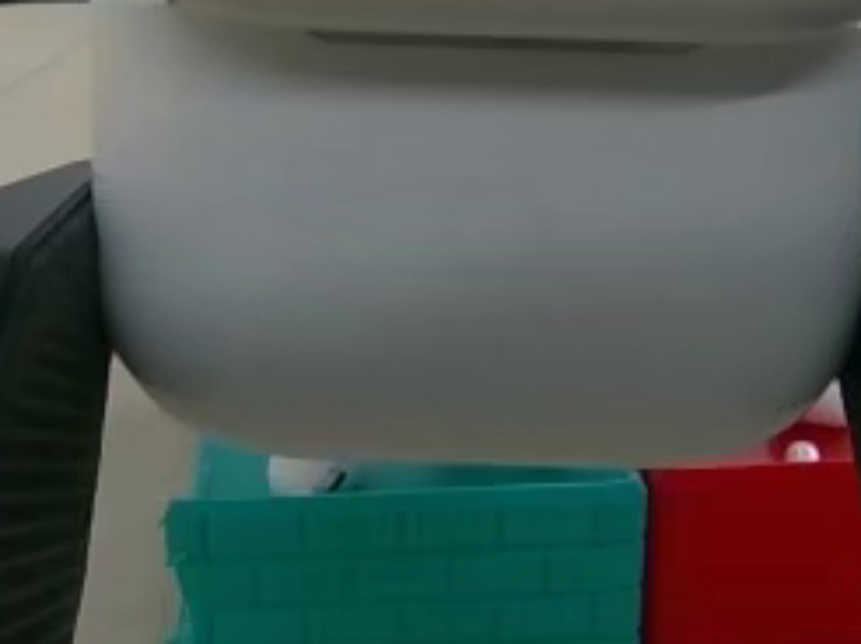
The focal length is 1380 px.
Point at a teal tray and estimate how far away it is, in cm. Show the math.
Pixel: (425, 575)
Edges: (176, 572), (642, 572)
Apparent span = 642 - 176 = 466 px
True span ~ 7.2 cm
Distance from the camera = focal length * true span / apparent span = 1380 * 7.2 / 466 = 21.3 cm
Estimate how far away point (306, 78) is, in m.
0.085
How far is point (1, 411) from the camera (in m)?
0.071
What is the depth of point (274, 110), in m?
0.086
